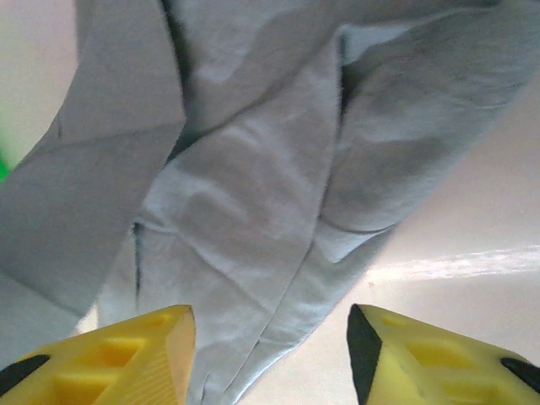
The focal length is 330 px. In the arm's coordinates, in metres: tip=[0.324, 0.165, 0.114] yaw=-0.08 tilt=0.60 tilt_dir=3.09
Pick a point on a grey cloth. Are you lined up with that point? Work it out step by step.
Grey cloth: pixel (332, 110)
Spot straight below the gripper: (367, 214)
Error right in the picture ≈ -0.021 m
Error up in the picture ≈ 0.043 m
Picture right, in the arm's axes = (cos(yaw), sin(yaw)) = (cos(-0.08), sin(-0.08)) = (0.997, -0.080)
Picture up, in the arm's axes = (-sin(yaw), cos(yaw)) = (0.080, 0.997)
Move = error right * picture right + error up * picture up = -0.021 * (0.997, -0.080) + 0.043 * (0.080, 0.997) = (-0.017, 0.045) m
New position = tip + move = (0.324, 0.165) + (-0.017, 0.045) = (0.307, 0.210) m
Length of the move = sqrt((-0.017)^2 + 0.045^2) = 0.048 m
Lined up (within 0.02 m)? 0.048 >= 0.02, so no
